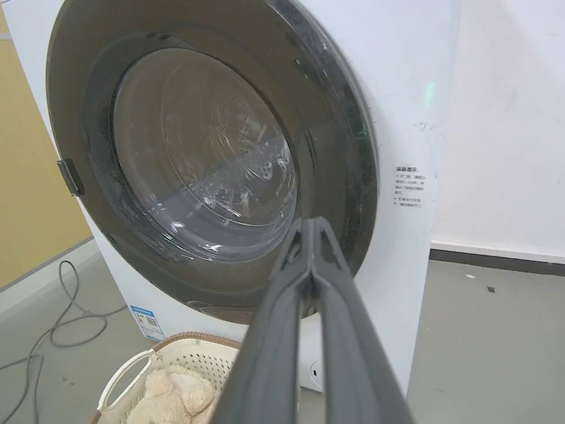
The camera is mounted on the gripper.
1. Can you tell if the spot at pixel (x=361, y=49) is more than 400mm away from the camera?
no
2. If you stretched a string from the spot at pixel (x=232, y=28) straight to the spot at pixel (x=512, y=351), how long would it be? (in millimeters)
The distance is about 801mm.
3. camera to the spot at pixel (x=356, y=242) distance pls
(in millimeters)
The depth is 310mm.
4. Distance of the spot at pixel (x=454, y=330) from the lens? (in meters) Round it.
Maybe 0.65m.
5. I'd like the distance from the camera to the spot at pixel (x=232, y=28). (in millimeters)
Maybe 267mm.
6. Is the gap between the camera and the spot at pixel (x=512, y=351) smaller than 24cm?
no
